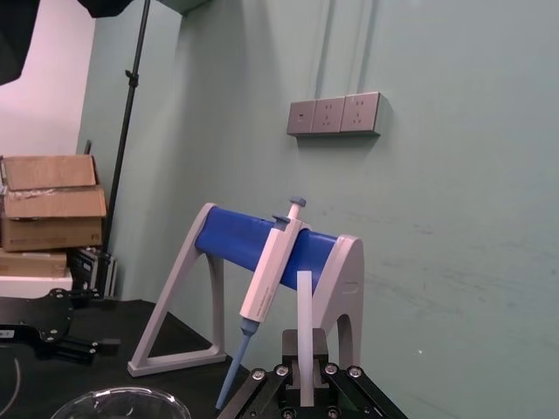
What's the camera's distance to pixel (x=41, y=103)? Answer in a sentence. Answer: It's about 221.4 centimeters away.
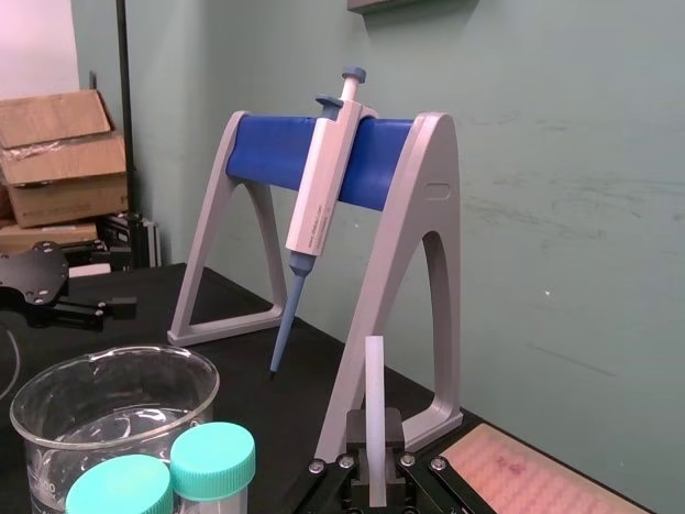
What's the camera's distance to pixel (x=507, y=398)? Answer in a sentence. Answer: It's about 70.3 centimeters away.
